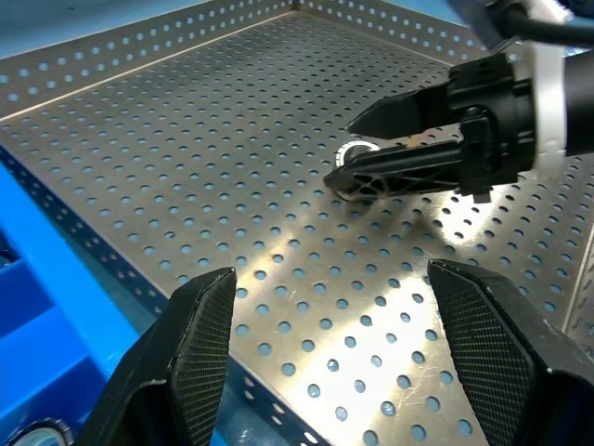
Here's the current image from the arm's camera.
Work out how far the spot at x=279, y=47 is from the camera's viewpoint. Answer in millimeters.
398 millimeters
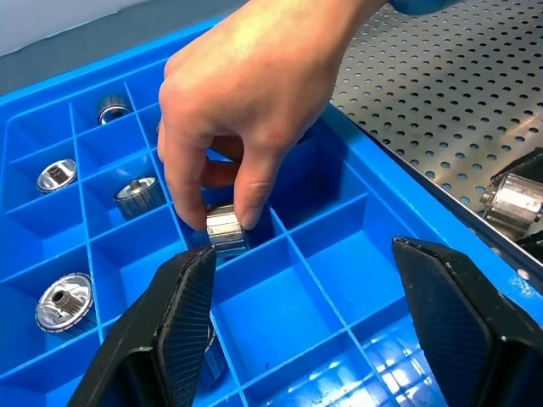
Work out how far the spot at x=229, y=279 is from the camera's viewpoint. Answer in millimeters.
182 millimeters
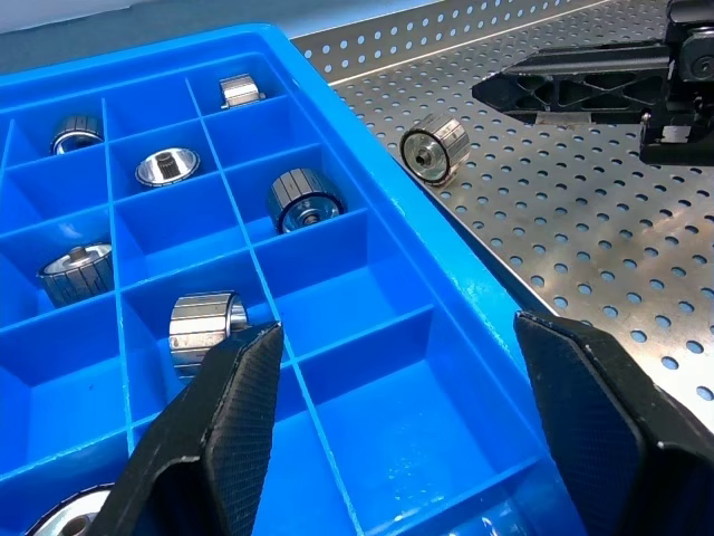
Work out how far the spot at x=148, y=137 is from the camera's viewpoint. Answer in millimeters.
235 millimeters
